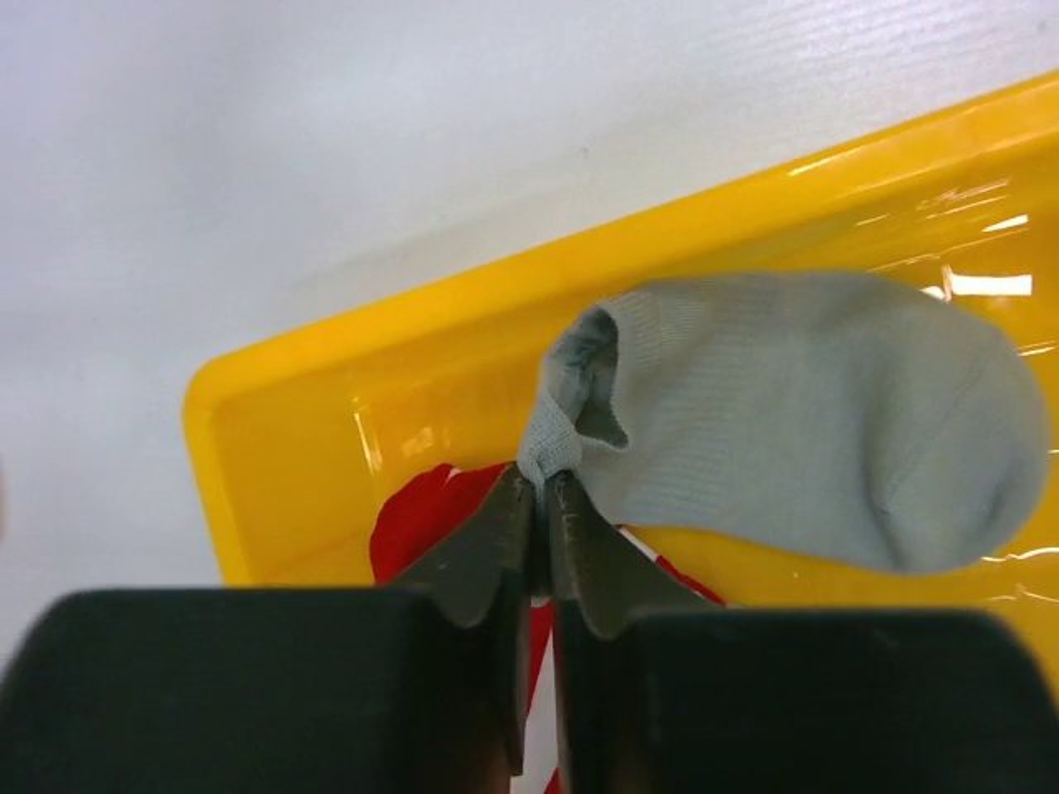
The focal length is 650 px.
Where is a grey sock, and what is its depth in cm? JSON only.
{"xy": [836, 414], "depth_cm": 15.8}
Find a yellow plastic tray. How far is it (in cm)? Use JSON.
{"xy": [310, 422], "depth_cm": 21.0}
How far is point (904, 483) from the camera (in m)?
0.151
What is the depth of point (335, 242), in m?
0.232
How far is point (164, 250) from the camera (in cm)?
26.2
